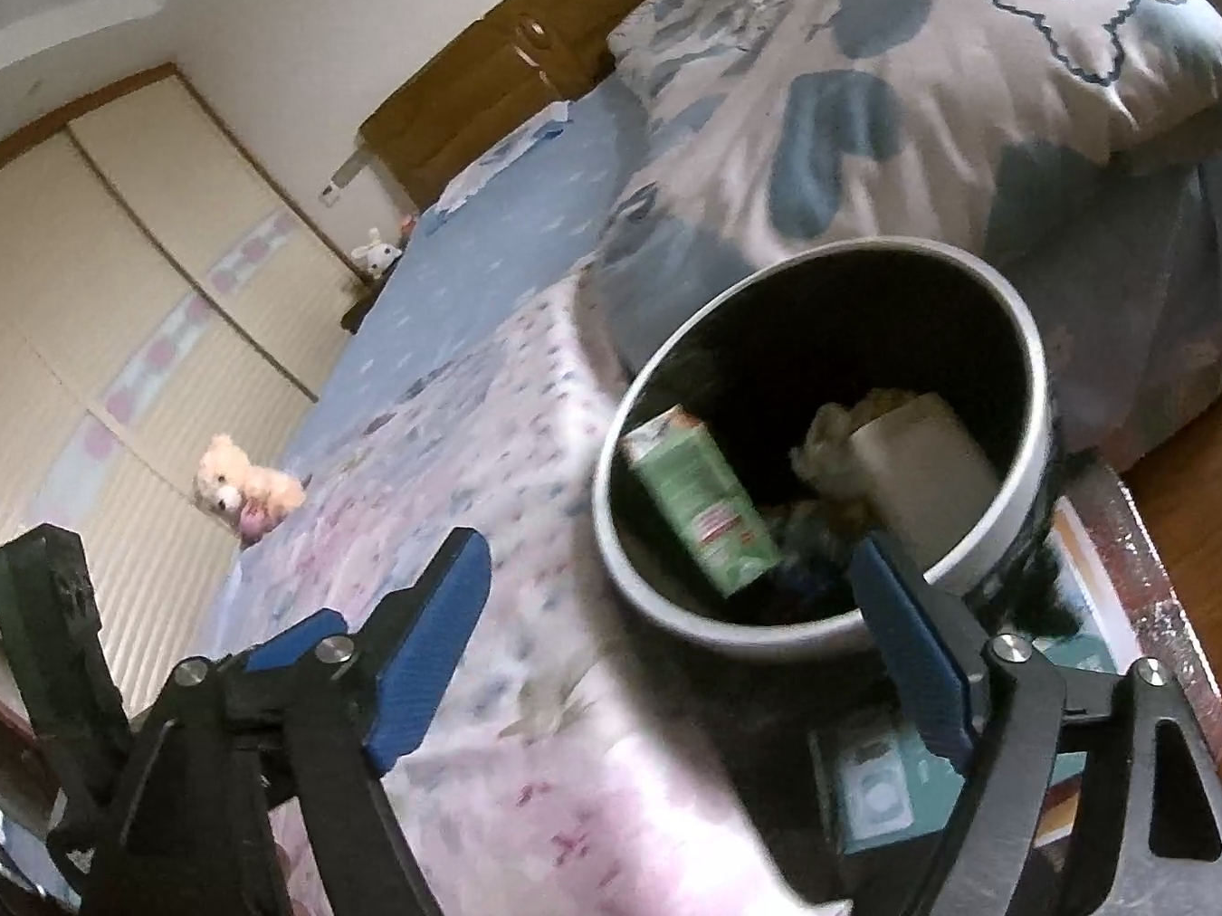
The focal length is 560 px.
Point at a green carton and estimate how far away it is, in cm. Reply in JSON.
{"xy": [700, 499], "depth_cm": 24.8}
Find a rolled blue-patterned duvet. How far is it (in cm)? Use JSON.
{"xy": [928, 100], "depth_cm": 28.9}
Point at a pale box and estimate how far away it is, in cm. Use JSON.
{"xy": [921, 481], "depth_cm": 21.9}
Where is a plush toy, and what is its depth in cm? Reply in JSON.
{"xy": [244, 483], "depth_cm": 67.3}
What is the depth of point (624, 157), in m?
1.048
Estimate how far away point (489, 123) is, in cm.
209.9
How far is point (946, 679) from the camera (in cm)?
6.7
